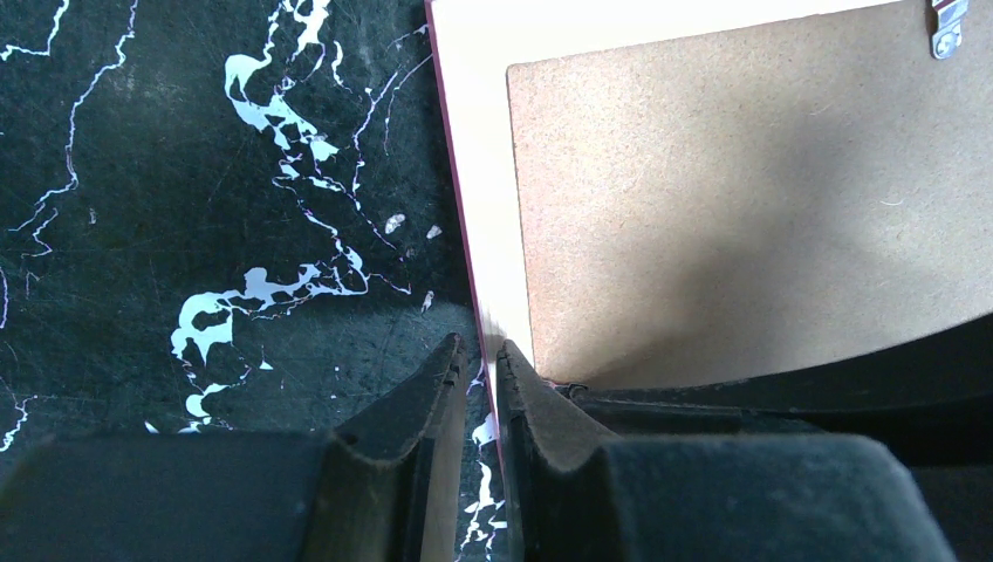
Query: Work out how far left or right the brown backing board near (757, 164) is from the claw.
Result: Right: 8.1 centimeters
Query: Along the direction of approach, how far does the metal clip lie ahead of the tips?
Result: Around 6.0 centimeters
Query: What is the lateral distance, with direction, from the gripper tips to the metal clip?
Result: Right: 13.0 centimeters
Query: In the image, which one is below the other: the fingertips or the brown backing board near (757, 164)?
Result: The fingertips
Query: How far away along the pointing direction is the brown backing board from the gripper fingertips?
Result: Around 3.9 centimeters
